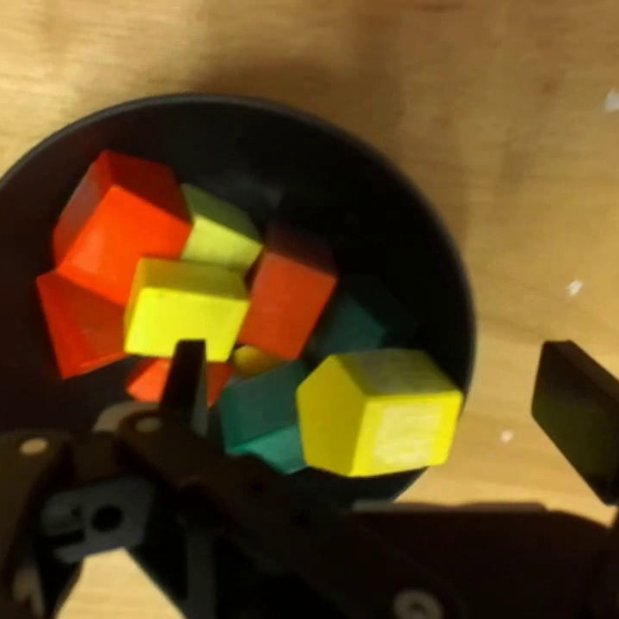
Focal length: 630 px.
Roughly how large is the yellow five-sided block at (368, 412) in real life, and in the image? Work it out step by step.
Physical span ~ 5.4 cm
Edge pixels: (299, 421), (462, 402)
Span in the image = sqrt((462 - 299)**2 + (421 - 402)**2) = 164 px
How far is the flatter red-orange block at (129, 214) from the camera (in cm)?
22.2
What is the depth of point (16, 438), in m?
0.106
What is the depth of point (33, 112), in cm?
23.8
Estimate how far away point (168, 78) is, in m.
0.230
